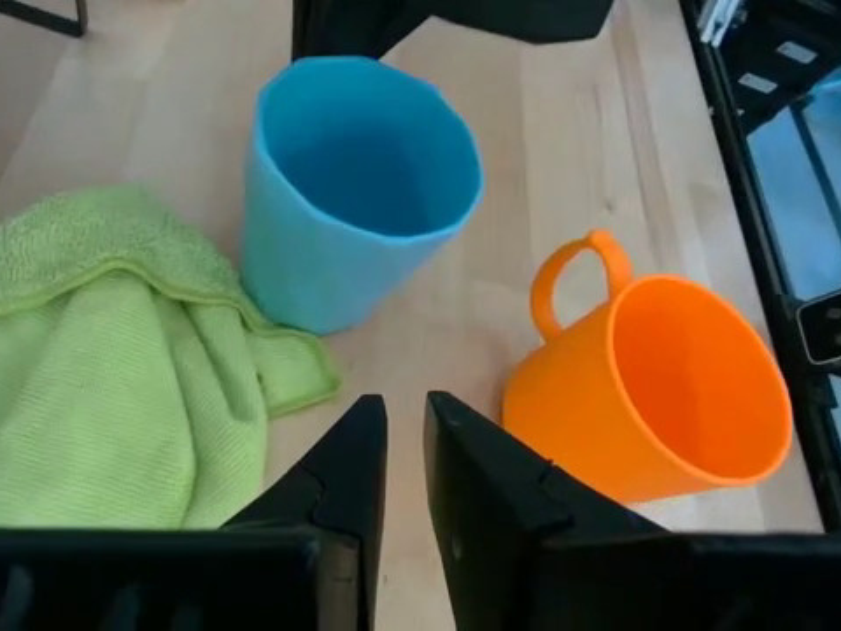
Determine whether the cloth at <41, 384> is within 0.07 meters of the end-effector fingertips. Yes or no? No.
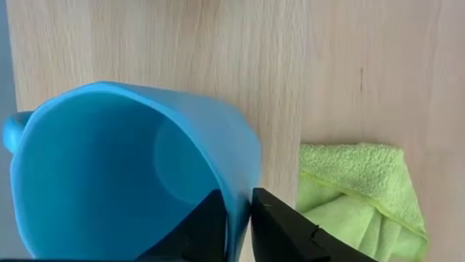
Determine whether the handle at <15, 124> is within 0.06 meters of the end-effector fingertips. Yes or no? No.
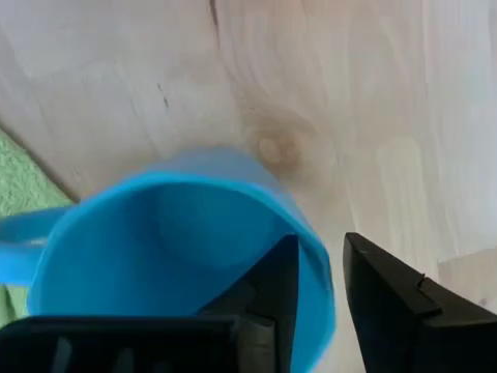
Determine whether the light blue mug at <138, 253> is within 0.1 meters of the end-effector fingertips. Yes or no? Yes.
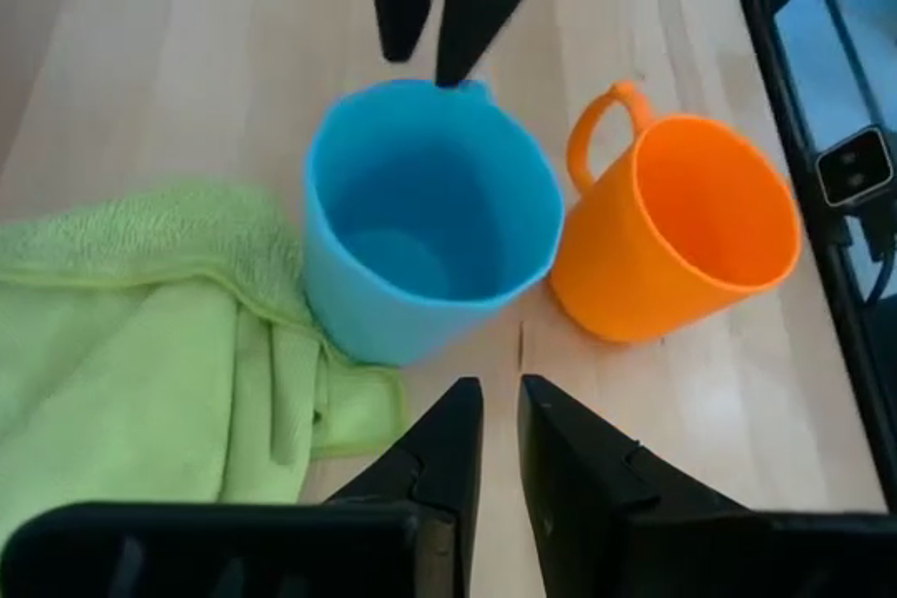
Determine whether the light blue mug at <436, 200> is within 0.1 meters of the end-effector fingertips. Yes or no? No.
